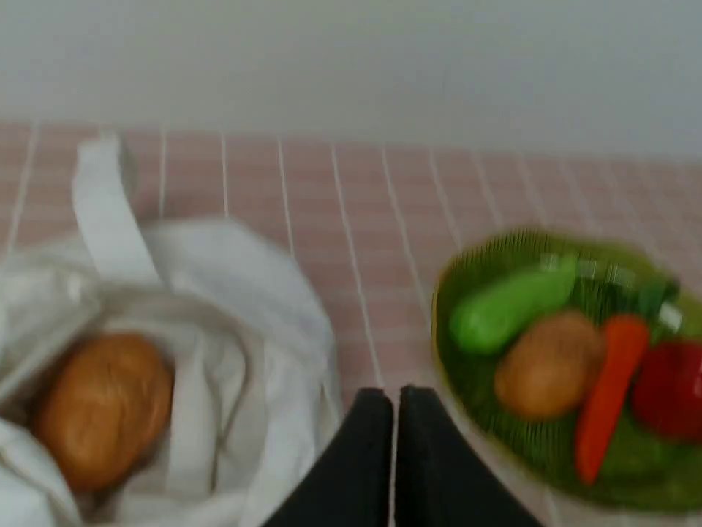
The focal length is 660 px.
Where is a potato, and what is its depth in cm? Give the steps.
Position in the image: (548, 370)
Edge pixels: (518, 341), (586, 394)
Span in pixels = √((586 - 518)² + (394 - 341)²) = 86 px
Actual span ≈ 5.5 cm
Depth = focal length × actual span / span in pixels = 660 × 5.5 / 86 = 42.2 cm
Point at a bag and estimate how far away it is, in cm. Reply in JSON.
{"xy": [187, 282], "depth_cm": 32.3}
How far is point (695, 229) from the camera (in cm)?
66.2
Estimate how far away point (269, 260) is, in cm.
36.0
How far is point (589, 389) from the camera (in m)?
0.43
